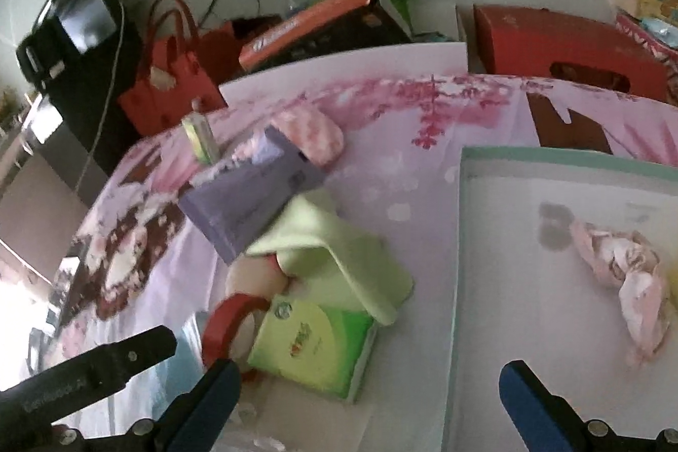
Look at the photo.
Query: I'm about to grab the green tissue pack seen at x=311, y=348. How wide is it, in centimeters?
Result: Somewhere near 6.2 centimeters.
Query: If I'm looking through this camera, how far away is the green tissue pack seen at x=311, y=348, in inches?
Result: About 6.3 inches from the camera.
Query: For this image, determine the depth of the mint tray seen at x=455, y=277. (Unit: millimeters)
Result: About 191 millimeters.
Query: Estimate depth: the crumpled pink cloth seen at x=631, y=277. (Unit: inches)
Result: Around 4.9 inches.
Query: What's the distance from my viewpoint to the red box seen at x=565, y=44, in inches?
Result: 11.8 inches or so.
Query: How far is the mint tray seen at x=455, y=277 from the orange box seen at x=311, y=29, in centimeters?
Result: They're about 39.7 centimeters apart.
